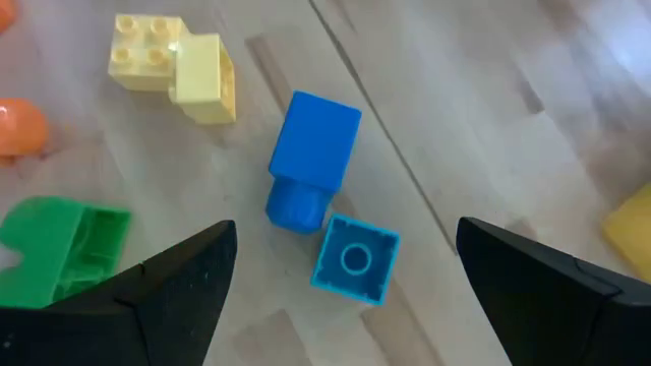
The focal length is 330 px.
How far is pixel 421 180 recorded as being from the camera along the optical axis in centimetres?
17.3

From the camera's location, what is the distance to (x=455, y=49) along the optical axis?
0.19 metres

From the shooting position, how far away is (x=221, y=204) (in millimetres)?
167

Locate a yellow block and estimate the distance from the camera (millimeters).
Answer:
[179,56], 145 millimeters

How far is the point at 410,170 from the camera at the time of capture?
0.570 feet

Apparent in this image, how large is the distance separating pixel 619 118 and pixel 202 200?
0.23m

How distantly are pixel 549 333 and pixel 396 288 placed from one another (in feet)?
0.32

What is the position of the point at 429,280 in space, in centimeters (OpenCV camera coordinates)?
(5.3, 4.9, 16.5)

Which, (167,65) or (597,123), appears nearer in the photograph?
(167,65)

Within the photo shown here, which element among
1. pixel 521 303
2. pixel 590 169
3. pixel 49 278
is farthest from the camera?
pixel 590 169

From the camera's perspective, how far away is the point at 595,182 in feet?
0.58

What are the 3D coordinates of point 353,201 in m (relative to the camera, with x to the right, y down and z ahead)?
(0.015, 0.010, 0.170)

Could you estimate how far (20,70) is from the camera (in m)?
0.17

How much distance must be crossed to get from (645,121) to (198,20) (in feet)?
0.84

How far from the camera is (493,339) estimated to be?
162 millimetres

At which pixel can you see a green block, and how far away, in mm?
[56, 249], 129 mm

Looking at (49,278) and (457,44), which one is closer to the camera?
(49,278)

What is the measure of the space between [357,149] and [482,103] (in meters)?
0.07

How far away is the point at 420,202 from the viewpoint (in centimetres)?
17.1
